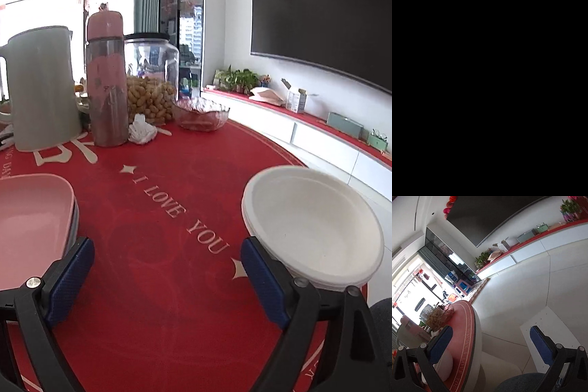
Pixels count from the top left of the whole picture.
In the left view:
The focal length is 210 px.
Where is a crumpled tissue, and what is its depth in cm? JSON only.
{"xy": [142, 131], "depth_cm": 34.8}
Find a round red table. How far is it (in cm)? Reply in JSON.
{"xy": [159, 209], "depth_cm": 20.9}
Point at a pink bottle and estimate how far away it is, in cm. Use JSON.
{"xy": [107, 80], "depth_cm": 28.1}
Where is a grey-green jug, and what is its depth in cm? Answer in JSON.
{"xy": [43, 87], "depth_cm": 30.4}
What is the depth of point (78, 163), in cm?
29.3
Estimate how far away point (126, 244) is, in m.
0.171
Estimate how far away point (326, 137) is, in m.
1.125
